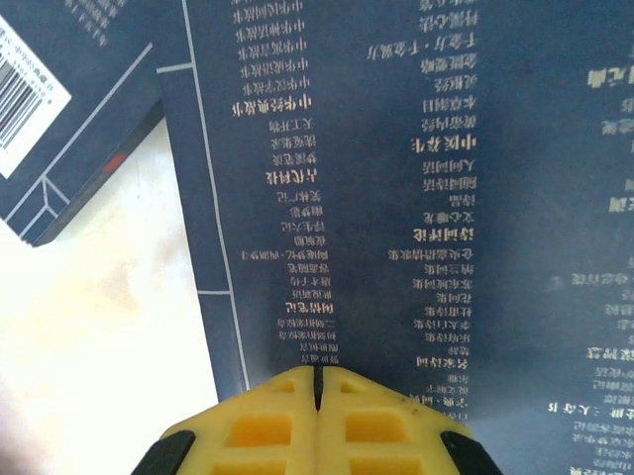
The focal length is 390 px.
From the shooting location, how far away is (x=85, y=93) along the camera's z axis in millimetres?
92

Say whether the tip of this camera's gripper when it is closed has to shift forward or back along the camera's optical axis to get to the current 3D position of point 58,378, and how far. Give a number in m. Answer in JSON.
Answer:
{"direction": "forward", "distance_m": 0.028}

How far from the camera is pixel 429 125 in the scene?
0.237ft

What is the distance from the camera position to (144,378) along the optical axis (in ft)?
0.380

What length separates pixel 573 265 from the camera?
0.072m

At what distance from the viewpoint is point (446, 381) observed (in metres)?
0.084

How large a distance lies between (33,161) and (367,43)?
0.087 metres

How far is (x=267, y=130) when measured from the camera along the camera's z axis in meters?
0.080

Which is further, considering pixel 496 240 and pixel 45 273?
pixel 45 273

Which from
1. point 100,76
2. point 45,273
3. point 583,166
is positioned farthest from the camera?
point 45,273

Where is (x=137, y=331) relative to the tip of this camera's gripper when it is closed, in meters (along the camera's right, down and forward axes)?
(-0.053, -0.009, 0.020)

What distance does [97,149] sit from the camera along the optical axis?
0.095 meters

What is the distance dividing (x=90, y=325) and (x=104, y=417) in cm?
3.1

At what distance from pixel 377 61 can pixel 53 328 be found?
0.119m

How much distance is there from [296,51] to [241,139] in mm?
20

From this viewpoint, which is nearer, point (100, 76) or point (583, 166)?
point (583, 166)

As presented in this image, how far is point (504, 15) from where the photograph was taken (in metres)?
0.065

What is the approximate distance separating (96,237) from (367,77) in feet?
0.280

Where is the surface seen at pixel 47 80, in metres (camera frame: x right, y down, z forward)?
(-0.065, -0.039, 0.093)

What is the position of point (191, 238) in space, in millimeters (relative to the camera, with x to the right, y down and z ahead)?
(-29, -1, 91)

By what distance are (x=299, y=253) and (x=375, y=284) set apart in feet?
0.058

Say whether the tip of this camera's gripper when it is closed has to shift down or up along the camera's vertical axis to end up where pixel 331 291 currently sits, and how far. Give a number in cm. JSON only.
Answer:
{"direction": "up", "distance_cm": 2.4}

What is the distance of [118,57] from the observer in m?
0.089

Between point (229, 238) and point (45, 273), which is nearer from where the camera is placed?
point (229, 238)

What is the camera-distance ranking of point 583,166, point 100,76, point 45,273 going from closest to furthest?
point 583,166 → point 100,76 → point 45,273

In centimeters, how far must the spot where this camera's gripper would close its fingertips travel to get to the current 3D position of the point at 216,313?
3.1

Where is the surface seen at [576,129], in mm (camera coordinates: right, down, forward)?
(45, -20, 67)
